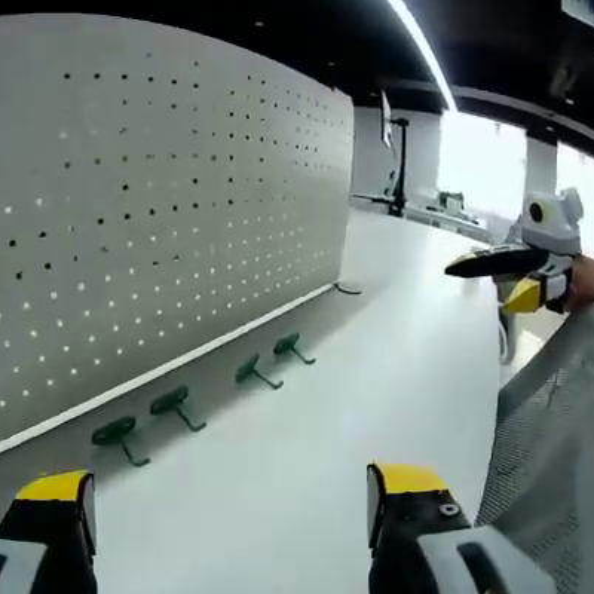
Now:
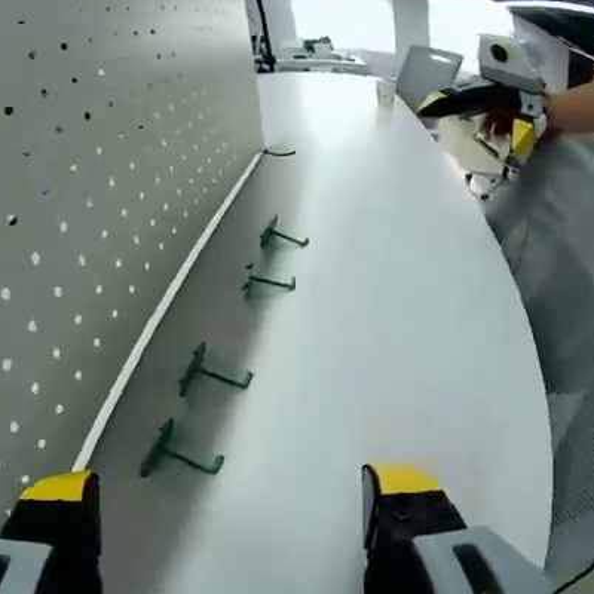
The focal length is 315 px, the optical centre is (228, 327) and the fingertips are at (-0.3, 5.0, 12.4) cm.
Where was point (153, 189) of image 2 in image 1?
[208, 275]
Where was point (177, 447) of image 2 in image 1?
[128, 441]
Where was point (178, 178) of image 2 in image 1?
[233, 276]
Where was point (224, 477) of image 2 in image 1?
[142, 472]
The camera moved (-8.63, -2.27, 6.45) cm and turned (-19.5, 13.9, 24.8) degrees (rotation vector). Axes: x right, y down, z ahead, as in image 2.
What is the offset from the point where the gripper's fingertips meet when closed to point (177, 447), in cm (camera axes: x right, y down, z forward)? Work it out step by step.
Match in image 1: (128, 441)
Lens distortion: large, but it mostly cancels out here
With the camera's turn undone = (128, 441) rotated by (19.5, -13.9, -24.8) degrees = (87, 384)
Shift in x = 87 - 177 = -90 px
Pixels from centre = 87 - 228 = -141 px
Depth = (focal length · move right - pixels from centre · move ahead) / shift = (315 · (-8.63) - (-141) · 6.45) / (-90) = (-2718.45 - (-909.45)) / (-90) = -1809 / (-90) = 20.1 cm
Right of the camera ≈ -3.5 cm
Down from the camera ≈ 8.1 cm
Offset = (right, down, depth) - fingertips = (-3.5, 8.1, 20.1) - (-0.3, 5.0, 12.4) = (-3.2, 3.1, 7.7) cm
Would closing now pinch that exact spot? no
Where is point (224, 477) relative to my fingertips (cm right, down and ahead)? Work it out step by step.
Match in image 1: (142, 472)
Lens distortion: large, but it mostly cancels out here
With the camera's turn undone = (142, 472) rotated by (19.5, -13.9, -24.8) degrees = (116, 401)
Shift in x = 116 - 224 = -108 px
Pixels from centre = 116 - 228 = -112 px
Depth = (focal length · move right - pixels from centre · move ahead) / shift = (315 · (-8.63) - (-112) · 6.45) / (-108) = (-2718.45 - (-722.4)) / (-108) = -1996.05 / (-108) = 18.5 cm
Right of the camera ≈ -0.2 cm
Down from the camera ≈ 9.6 cm
Offset = (right, down, depth) - fingertips = (-0.2, 9.6, 18.5) - (-0.3, 5.0, 12.4) = (0.1, 4.6, 6.1) cm
Would closing now pinch that exact spot? no
